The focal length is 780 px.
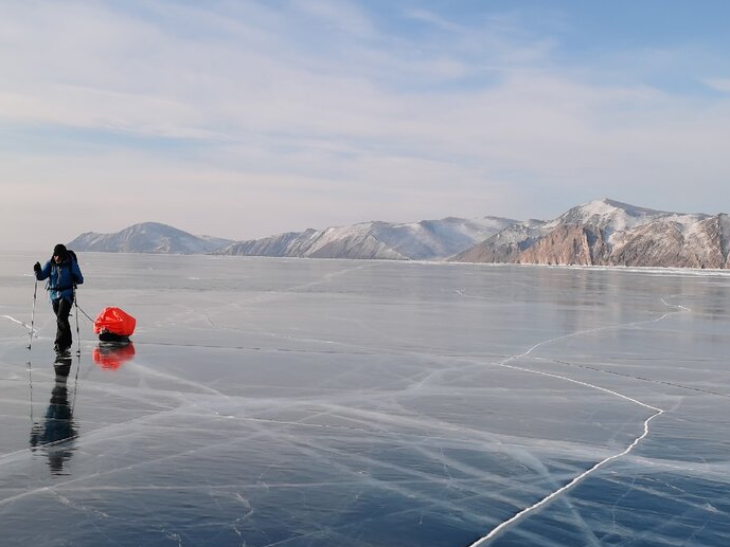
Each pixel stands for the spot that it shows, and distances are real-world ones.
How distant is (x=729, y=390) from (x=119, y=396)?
1130 centimetres

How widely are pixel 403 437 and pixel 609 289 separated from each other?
57.2 m

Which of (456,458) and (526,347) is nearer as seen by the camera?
(456,458)

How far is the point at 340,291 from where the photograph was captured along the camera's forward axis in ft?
166

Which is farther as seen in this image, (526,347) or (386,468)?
(526,347)

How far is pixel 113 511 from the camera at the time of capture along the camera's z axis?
721 cm

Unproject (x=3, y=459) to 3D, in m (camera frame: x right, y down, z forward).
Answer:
(-4.22, 2.19, 8.84)

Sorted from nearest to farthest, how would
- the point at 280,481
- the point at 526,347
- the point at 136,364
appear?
the point at 280,481 < the point at 136,364 < the point at 526,347

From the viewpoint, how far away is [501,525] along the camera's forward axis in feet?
24.0

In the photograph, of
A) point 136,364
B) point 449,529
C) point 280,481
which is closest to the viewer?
point 449,529

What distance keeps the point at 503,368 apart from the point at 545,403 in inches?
152

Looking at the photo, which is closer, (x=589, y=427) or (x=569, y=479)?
(x=569, y=479)

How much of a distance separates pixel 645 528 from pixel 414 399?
21.2 ft

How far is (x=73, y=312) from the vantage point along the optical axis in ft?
92.7

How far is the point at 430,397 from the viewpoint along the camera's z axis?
13780mm

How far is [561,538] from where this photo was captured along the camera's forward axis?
23.0 ft

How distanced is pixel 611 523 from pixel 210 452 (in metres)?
4.71

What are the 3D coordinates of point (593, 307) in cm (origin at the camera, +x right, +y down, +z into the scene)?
(1131, 176, 3955)

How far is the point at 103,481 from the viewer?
813 centimetres

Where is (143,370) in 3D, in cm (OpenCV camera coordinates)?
(-464, 206, 1608)

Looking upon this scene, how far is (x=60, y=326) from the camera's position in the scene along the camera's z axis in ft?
59.8

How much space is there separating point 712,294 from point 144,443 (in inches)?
2212

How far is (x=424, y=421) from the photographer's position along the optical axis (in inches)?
464
